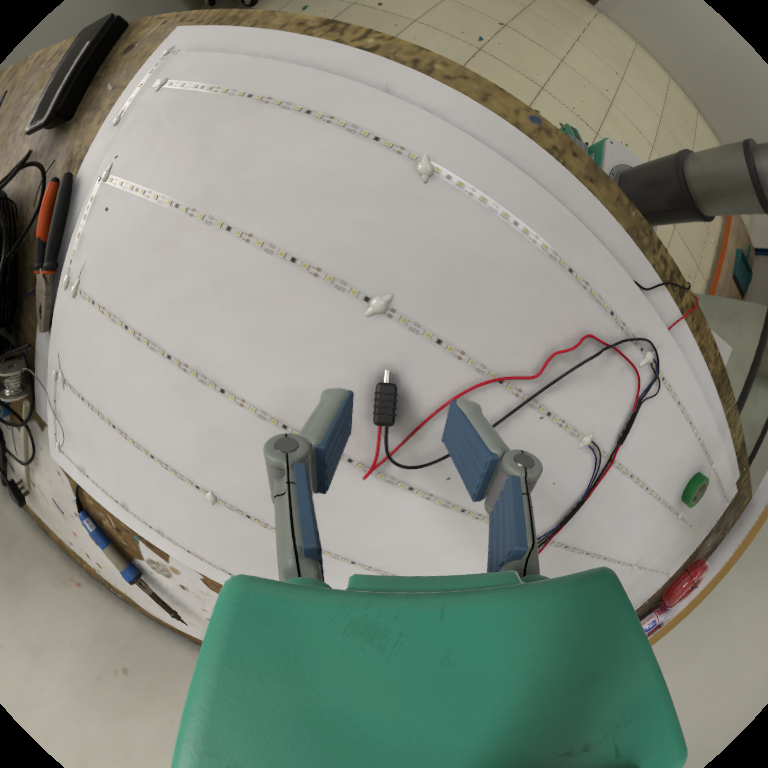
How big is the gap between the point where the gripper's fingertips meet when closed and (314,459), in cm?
4.4

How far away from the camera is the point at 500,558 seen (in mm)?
67

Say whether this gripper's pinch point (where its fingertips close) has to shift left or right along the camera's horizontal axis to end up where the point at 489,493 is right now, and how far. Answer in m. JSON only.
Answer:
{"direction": "right", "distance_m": 0.031}

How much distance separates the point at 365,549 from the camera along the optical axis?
230 mm

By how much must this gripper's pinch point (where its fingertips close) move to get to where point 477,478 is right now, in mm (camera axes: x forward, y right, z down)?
(-24, 27, 15)

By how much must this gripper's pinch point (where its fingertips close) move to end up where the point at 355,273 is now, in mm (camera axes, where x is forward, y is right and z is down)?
(40, -24, -83)

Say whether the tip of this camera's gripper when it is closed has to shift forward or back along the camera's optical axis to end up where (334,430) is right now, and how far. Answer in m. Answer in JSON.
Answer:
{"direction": "back", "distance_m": 0.023}

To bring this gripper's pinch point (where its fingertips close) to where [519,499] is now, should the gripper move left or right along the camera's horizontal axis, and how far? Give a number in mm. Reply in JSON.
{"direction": "right", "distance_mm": 32}

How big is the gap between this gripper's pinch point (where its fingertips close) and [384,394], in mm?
51

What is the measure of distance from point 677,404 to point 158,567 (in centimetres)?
63.9

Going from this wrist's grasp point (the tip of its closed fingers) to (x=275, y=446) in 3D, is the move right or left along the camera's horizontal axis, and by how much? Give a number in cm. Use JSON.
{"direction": "left", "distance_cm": 4.0}

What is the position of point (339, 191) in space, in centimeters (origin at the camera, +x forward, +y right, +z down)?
(15.0, -2.6, -11.2)

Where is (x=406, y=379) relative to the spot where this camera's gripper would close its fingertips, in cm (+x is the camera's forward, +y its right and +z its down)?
(6.0, 0.7, -2.2)

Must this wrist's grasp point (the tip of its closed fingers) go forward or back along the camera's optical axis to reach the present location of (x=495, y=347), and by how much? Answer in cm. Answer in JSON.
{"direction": "forward", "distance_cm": 5.5}

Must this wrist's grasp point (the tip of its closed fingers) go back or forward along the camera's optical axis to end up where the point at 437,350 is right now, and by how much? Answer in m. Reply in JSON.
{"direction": "forward", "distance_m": 0.055}

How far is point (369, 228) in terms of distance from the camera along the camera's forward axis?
0.157m

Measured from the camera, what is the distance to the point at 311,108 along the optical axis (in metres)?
0.130

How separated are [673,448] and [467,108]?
0.375 metres

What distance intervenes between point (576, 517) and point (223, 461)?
319mm

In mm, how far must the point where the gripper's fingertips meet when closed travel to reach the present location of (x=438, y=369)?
70
